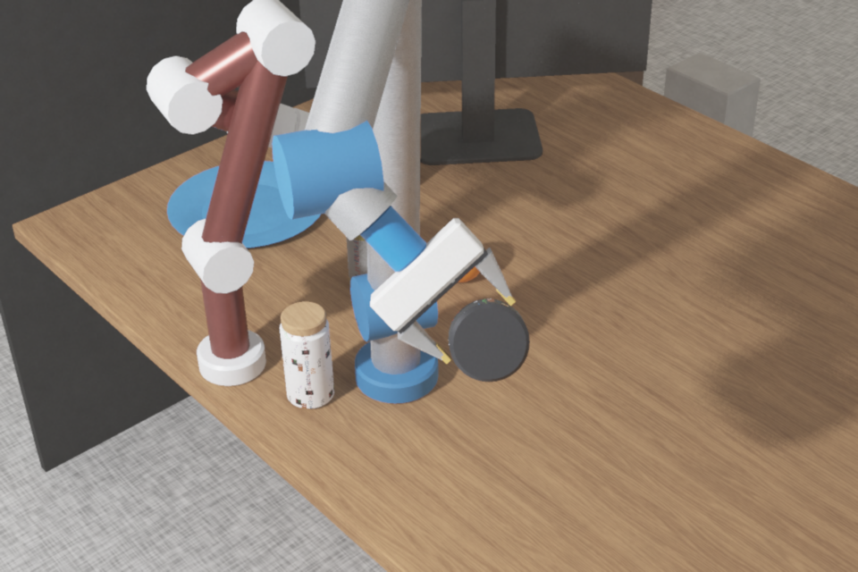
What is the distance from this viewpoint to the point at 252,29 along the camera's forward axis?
1641 mm

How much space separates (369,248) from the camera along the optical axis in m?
1.725

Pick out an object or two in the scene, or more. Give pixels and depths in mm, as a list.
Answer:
- can [489,340]: 1417 mm

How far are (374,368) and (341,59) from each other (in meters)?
0.573

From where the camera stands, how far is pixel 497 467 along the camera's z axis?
1.742 m

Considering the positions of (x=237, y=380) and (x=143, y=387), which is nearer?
(x=237, y=380)

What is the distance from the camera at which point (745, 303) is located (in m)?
2.009

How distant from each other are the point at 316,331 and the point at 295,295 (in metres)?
0.292

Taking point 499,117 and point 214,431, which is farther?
point 214,431

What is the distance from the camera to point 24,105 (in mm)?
2268

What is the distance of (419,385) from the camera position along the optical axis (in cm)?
183.4

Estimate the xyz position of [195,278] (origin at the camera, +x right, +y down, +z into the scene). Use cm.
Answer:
(-36.1, -1.2, 208.5)

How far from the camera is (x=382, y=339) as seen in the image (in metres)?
1.808

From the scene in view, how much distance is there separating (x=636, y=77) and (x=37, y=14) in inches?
71.34

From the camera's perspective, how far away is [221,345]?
1859 millimetres

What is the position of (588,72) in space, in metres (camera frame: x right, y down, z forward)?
(0.277, -0.370, 2.338)

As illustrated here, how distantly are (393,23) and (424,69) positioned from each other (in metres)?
0.898

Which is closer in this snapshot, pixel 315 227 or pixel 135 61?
pixel 315 227
